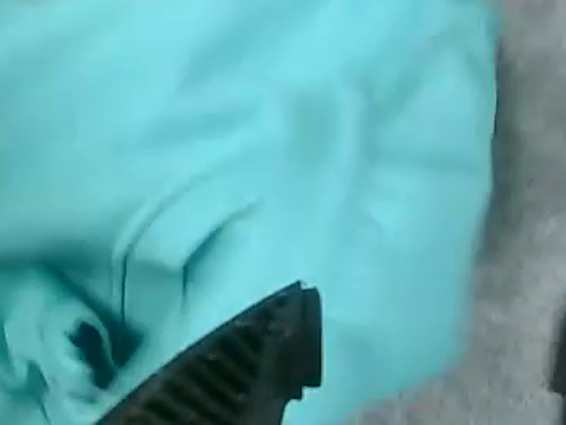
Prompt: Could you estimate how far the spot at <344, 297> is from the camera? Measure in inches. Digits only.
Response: 9.2

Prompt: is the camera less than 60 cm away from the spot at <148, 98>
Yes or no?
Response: Yes.

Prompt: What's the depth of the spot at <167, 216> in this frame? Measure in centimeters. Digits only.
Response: 24.4

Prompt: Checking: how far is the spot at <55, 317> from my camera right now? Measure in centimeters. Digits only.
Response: 24.7

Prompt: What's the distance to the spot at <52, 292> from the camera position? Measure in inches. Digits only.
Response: 9.9

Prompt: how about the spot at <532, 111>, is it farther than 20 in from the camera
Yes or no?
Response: No.

